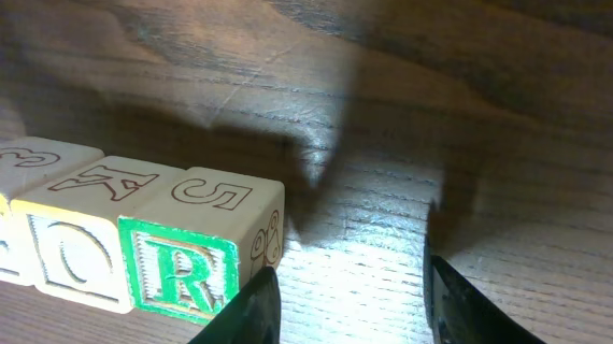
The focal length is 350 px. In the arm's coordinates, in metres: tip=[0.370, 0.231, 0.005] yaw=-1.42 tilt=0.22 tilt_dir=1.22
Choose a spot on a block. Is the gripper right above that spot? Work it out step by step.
Block: pixel (201, 235)
Spot straight below the gripper: (348, 263)
Gap right in the image ≈ -0.027 m
Gap up in the image ≈ 0.024 m
Image right, in the arm's axes = (cos(yaw), sin(yaw)) = (cos(-1.42), sin(-1.42)) = (0.150, -0.989)
Image up, in the arm's axes = (-sin(yaw), cos(yaw)) = (0.989, 0.150)
Move = gap right × image right + gap up × image up = -0.027 × (0.150, -0.989) + 0.024 × (0.989, 0.150) = (0.020, 0.030) m
Goal = tip + move = (0.370, 0.231) + (0.020, 0.030) = (0.390, 0.261) m
Distance to move = √(0.020² + 0.030²) = 0.036 m
Lined up (within 0.02 m)? 0.036 ≥ 0.02, so no
